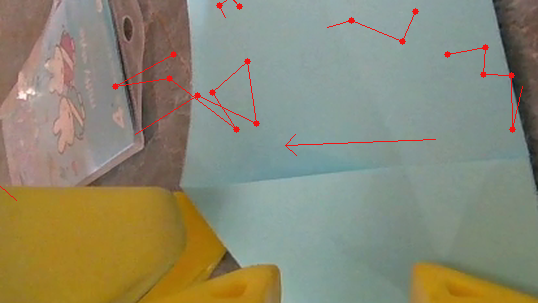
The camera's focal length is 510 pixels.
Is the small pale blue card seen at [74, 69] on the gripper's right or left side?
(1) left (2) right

1

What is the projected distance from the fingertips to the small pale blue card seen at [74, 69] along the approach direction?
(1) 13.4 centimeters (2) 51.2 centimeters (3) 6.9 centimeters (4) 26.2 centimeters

1

